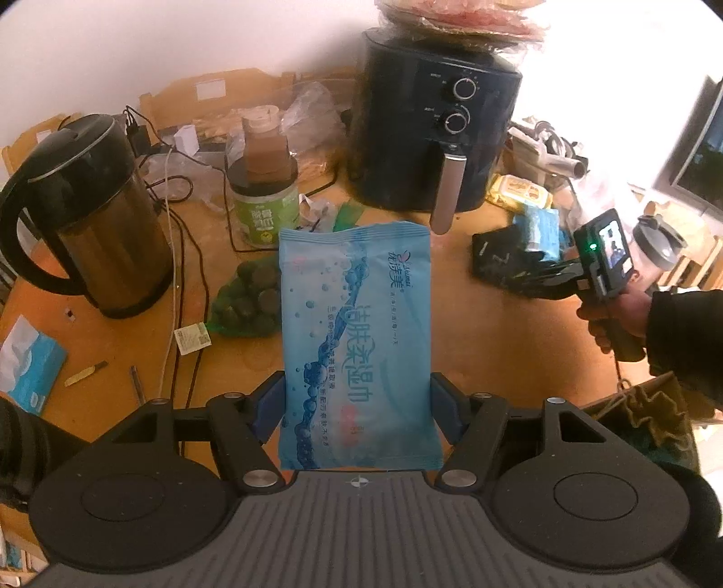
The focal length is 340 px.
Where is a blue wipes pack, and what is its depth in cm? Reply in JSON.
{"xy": [355, 344], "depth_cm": 13.3}
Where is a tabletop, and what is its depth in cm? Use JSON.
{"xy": [520, 344], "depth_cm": 41.2}
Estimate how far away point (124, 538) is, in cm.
3.5
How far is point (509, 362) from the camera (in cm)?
39.6
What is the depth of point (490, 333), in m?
0.42
